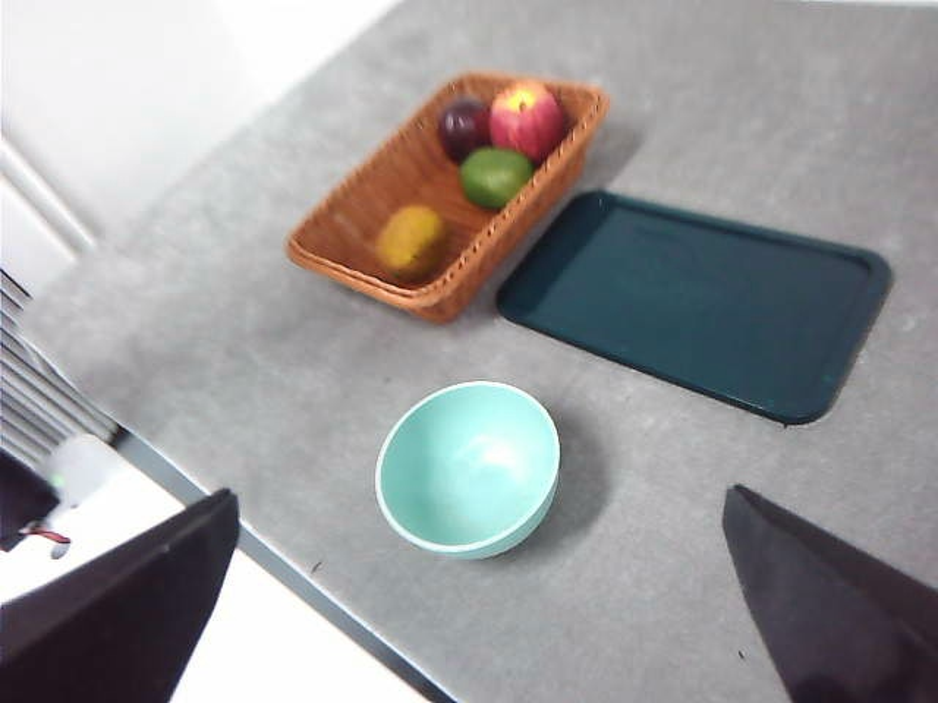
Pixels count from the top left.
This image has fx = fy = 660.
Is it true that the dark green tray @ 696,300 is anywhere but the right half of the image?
no

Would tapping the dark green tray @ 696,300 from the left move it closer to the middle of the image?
no

